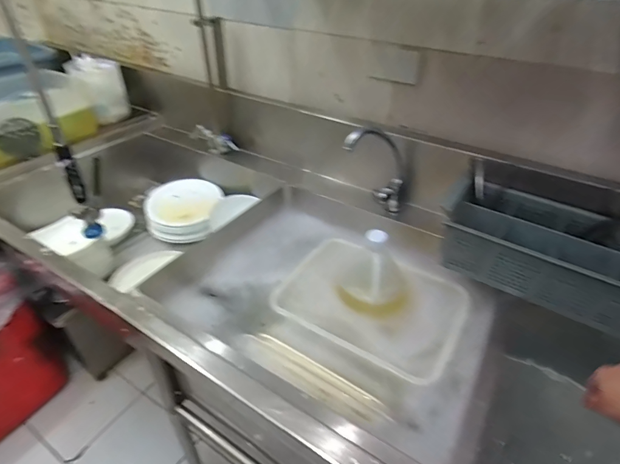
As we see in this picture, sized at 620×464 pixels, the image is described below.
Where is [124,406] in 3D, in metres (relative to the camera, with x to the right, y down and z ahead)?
(-0.692, 0.654, 1.396)

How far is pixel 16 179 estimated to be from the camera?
3.367 feet

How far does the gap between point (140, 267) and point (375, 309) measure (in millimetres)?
649

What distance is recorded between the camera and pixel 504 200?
2.626 feet

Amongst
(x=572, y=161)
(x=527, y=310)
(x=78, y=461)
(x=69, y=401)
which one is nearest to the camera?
(x=527, y=310)

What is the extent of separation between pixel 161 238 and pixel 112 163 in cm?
39.6

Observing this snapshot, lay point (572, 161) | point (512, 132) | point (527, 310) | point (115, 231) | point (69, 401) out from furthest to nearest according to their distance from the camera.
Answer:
point (69, 401) > point (115, 231) > point (512, 132) > point (572, 161) > point (527, 310)

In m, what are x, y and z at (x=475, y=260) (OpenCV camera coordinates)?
(0.320, 0.056, 0.724)

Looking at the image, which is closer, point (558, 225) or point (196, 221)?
point (558, 225)

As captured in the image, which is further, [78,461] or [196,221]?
[78,461]

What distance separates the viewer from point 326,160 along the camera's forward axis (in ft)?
3.441

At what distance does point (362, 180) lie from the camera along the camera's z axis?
3.388 feet

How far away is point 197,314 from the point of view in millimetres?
798

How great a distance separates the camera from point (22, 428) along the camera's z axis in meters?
1.283

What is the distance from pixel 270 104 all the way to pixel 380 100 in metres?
0.303

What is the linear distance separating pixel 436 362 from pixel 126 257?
843 millimetres

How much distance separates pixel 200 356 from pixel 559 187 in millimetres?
732

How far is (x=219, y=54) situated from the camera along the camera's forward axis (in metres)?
1.066

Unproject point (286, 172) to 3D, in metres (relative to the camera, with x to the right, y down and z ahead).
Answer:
(-0.066, -0.169, 1.055)

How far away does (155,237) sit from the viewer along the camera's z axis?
1.131 meters

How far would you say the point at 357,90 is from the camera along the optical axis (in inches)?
36.28

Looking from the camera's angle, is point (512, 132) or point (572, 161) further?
point (512, 132)

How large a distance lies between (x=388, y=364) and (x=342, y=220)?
15.50 inches
